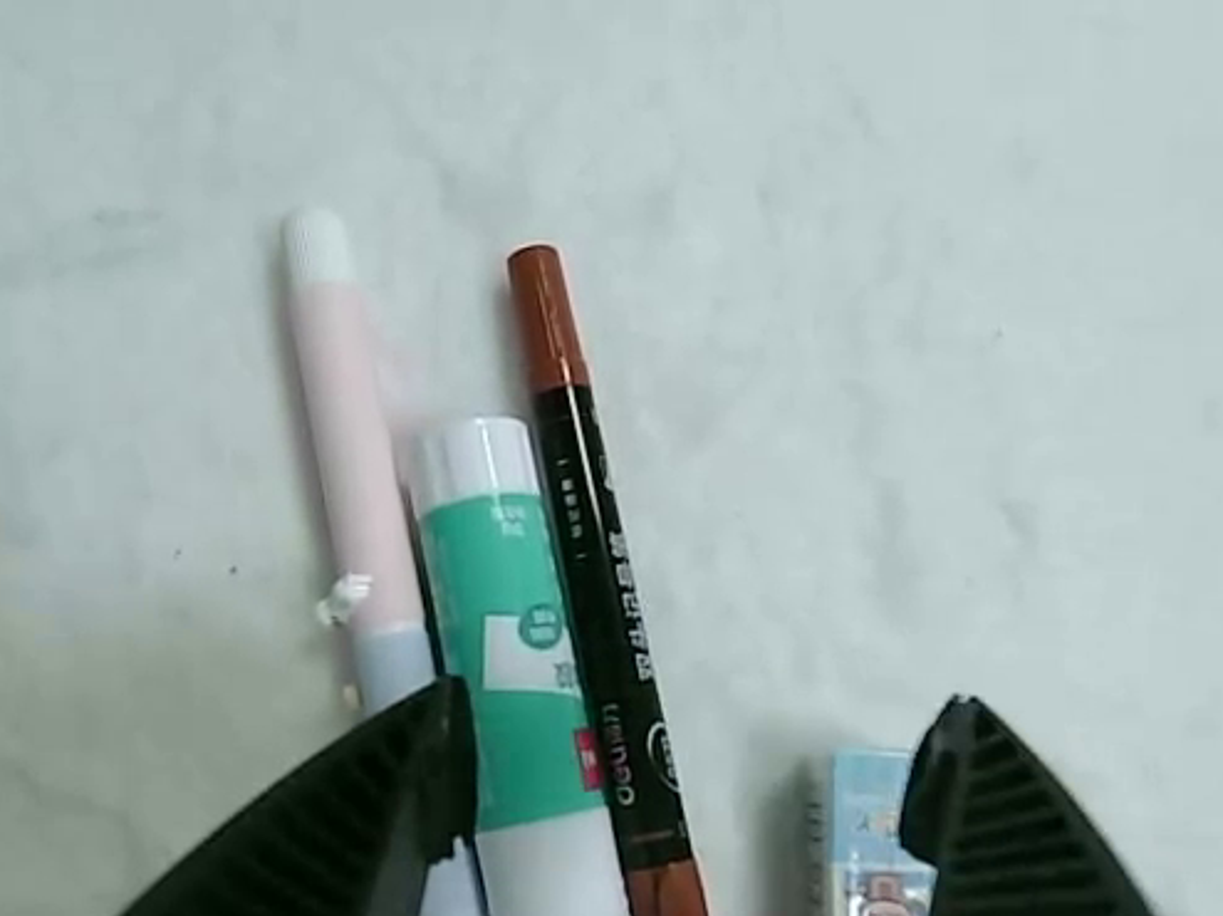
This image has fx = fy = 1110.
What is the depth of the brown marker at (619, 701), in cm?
16.7
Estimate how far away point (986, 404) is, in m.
0.193
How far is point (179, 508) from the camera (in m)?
0.186
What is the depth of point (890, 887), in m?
0.162
